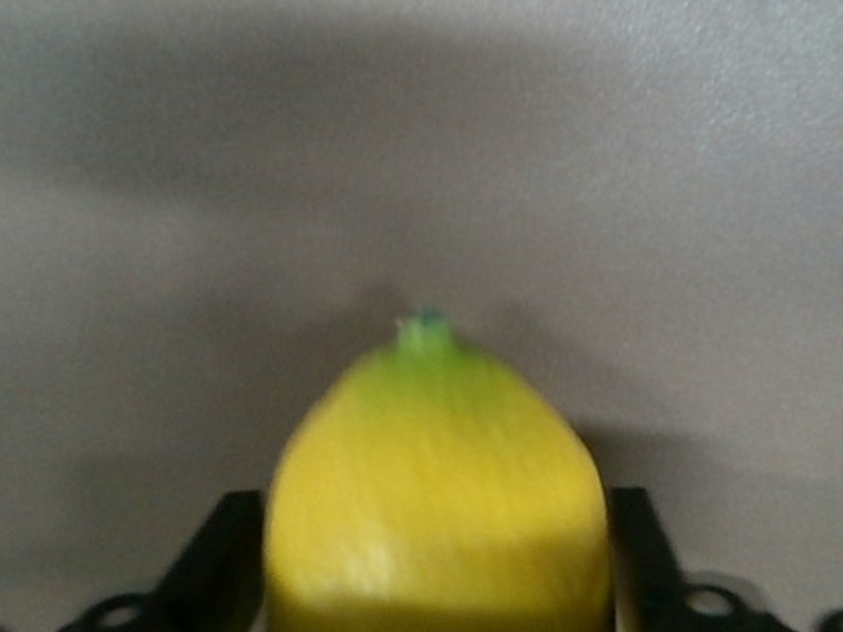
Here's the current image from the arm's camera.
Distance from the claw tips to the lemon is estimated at 5.4 cm.
